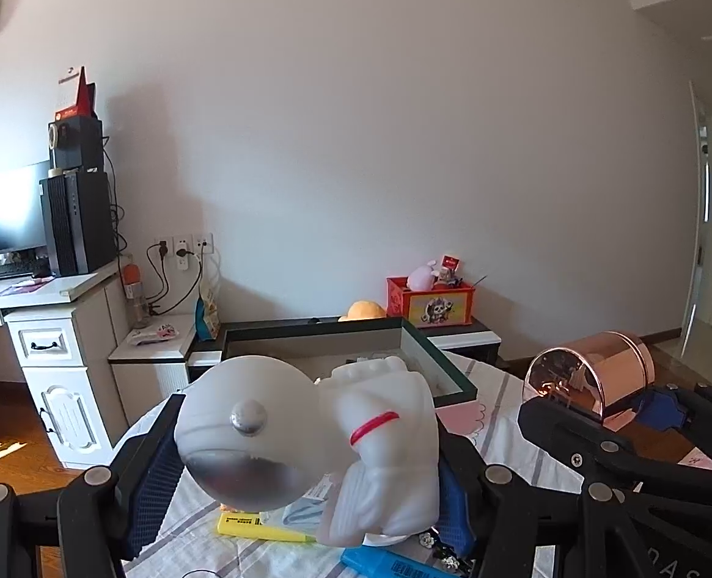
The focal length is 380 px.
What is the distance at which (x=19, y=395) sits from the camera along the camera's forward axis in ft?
4.487

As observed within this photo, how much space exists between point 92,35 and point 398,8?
4.527ft

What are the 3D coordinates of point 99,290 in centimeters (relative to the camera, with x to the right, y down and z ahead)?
(-86.2, 0.0, 106.2)

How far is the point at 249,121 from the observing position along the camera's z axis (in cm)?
135.5

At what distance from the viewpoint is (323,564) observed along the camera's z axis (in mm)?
228

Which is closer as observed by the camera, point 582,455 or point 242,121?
point 582,455

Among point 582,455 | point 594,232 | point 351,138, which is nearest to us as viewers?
point 582,455

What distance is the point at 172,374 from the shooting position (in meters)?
1.147

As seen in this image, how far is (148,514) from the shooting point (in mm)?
63

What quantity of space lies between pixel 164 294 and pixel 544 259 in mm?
1833

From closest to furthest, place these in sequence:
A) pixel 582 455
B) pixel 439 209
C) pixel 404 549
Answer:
pixel 582 455
pixel 404 549
pixel 439 209

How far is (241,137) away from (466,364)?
49.08 inches

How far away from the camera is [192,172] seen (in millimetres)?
1351

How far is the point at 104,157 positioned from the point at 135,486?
5.361 ft

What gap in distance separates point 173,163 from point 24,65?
1.029 meters

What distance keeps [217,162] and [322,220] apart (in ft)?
1.599

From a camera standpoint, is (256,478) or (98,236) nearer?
(256,478)

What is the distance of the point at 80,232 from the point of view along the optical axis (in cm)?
100.7

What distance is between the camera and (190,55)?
4.027 feet

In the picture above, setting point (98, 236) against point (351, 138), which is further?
point (351, 138)

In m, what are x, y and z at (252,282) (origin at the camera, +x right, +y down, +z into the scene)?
(-0.426, -0.029, 1.511)

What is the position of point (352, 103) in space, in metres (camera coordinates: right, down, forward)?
(0.008, -0.766, 1.427)

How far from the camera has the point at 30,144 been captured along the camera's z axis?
1.125 metres
